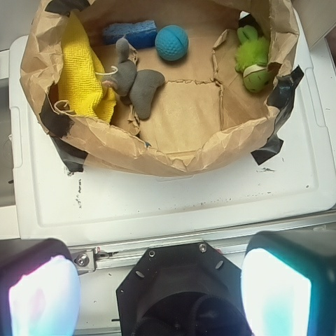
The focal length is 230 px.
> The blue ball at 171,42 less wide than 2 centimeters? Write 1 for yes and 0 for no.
0
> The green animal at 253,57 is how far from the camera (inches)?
It's 10 inches away.
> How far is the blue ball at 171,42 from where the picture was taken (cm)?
About 27 centimeters from the camera.
